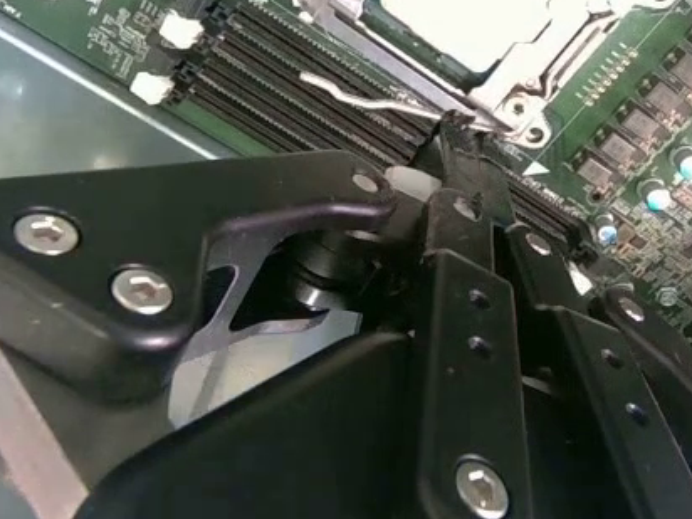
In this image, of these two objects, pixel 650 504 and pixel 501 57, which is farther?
pixel 501 57

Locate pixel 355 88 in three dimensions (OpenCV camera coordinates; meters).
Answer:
(0.003, -0.053, 0.203)

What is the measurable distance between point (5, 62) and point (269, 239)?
153 mm

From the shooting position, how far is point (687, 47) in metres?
0.183

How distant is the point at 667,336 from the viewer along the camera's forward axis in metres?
0.109

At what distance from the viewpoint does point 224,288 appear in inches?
3.74

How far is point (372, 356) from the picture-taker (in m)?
0.083

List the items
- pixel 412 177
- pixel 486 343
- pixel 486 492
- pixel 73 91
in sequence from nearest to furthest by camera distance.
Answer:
1. pixel 486 492
2. pixel 486 343
3. pixel 412 177
4. pixel 73 91

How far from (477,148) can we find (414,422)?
94 millimetres

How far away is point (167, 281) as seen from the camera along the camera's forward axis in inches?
2.96

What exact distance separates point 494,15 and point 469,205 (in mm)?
83

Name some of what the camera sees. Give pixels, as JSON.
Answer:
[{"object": "thin wire locking lever", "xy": [385, 104]}]

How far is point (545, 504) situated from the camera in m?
0.073

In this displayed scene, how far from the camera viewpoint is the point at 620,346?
3.72 inches

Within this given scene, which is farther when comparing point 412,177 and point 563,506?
point 412,177

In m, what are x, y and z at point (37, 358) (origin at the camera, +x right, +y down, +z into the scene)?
(-0.031, 0.010, 0.072)

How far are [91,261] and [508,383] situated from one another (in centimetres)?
4.8

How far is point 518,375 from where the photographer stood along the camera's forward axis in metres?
0.081
